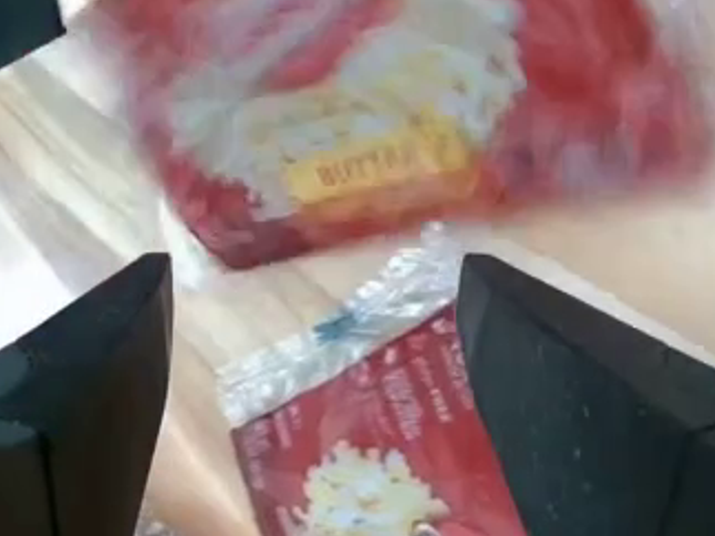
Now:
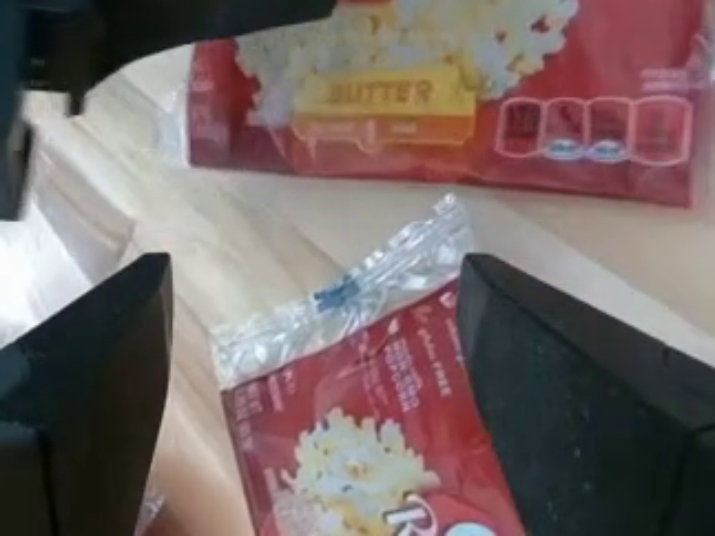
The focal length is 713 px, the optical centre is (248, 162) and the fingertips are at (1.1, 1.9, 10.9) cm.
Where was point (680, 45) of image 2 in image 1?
[639, 65]
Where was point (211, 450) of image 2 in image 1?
[224, 491]
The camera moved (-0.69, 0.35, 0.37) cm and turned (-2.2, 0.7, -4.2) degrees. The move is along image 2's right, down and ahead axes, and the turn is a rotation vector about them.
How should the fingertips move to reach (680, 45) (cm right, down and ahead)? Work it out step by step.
In image 1: (639, 65)
Lens distortion: small
With the camera's turn undone = (639, 65) rotated by (2.2, -0.7, 4.2) degrees = (637, 66)
Disparity in x = 637 - 680 = -43 px
Pixels from centre = 637 - 248 = 389 px
Depth = (focal length * move right - pixels from centre * move ahead) / disparity = (713 * (-0.69) - 389 * 0.37) / (-43) = (-491.97 - 143.93) / (-43) = -635.9 / (-43) = 14.8 cm
Right of the camera ≈ 9.1 cm
Down from the camera ≈ -2.5 cm
Offset = (right, down, depth) - fingertips = (9.1, -2.5, 14.8) - (1.1, 1.9, 10.9) = (8.0, -4.4, 3.9) cm
Would closing now pinch that exact spot? no
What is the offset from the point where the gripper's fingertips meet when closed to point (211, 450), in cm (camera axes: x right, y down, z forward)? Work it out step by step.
In image 1: (224, 491)
Lens distortion: small
With the camera's turn undone = (224, 491) rotated by (2.2, -0.7, 4.2) degrees = (193, 456)
Disparity in x = 193 - 211 = -18 px
Pixels from centre = 193 - 248 = -55 px
Depth = (focal length * move right - pixels from centre * move ahead) / disparity = (713 * (-0.69) - (-55) * 0.37) / (-18) = (-491.97 - (-20.35)) / (-18) = -471.62 / (-18) = 26.2 cm
Right of the camera = (x - centre x) * depth / focal length = (211 - 248) * 26.2 / 713 = -1.4 cm
Down from the camera = (y - centre y) * depth / focal length = (450 - 162) * 26.2 / 713 = 10.6 cm
Offset = (right, down, depth) - fingertips = (-1.4, 10.6, 26.2) - (1.1, 1.9, 10.9) = (-2.5, 8.7, 15.3) cm
Would closing now pinch that exact spot? no
